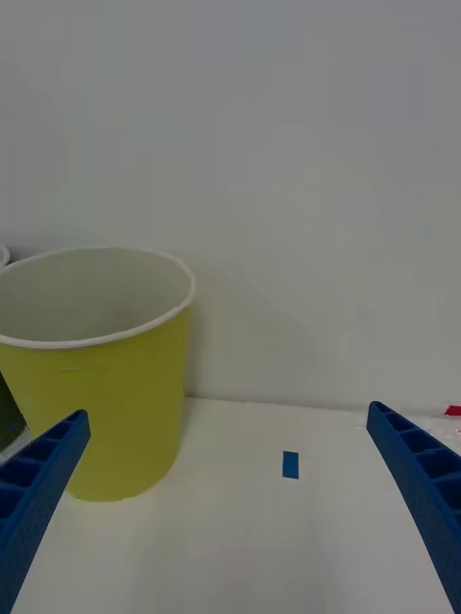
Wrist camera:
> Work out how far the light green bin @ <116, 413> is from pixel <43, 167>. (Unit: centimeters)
28.5
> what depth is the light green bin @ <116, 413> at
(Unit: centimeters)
33.7
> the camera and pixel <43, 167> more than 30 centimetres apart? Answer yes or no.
yes
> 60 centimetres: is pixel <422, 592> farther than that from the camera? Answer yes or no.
no
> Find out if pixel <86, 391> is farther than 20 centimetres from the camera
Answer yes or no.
yes
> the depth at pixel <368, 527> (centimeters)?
39.6
